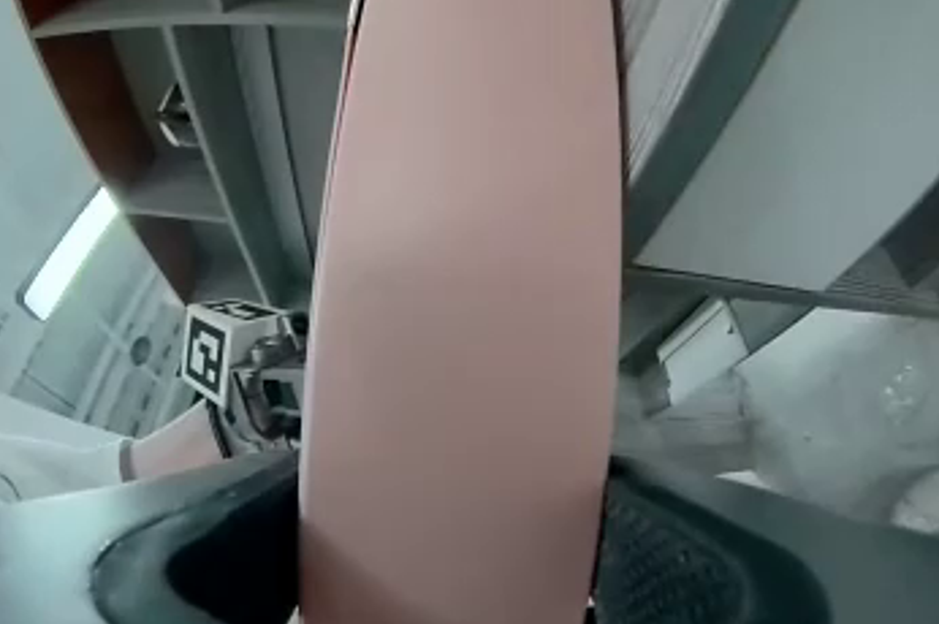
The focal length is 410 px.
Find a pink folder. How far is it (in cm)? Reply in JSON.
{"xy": [465, 288], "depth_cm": 7.2}
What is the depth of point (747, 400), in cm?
78.9
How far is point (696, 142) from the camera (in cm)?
7.2
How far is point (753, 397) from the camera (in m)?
0.775
